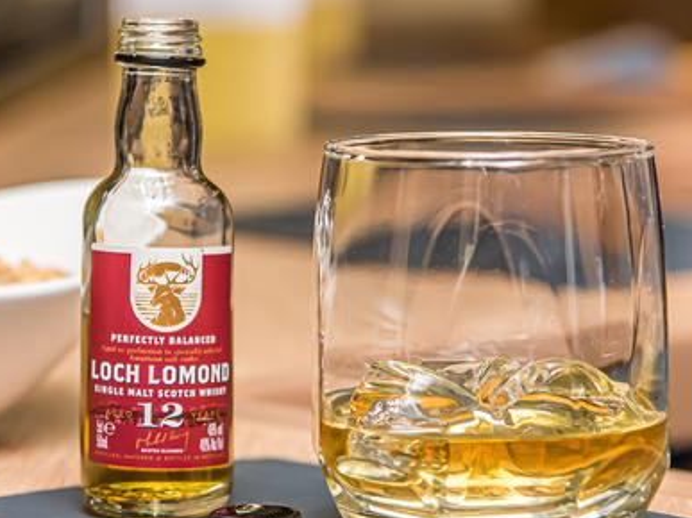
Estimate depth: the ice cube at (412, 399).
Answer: 0.602 m
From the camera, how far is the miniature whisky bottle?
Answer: 0.631 m
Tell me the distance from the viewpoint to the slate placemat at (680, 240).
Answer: 1.178 m
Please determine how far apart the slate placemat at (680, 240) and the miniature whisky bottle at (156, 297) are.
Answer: 0.582 m
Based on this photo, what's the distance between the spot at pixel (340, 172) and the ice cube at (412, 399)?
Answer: 0.053 m
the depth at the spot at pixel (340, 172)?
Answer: 0.611 m
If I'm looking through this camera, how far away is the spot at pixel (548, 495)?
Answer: 0.591 m
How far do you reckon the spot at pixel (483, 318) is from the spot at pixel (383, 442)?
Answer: 0.040 m
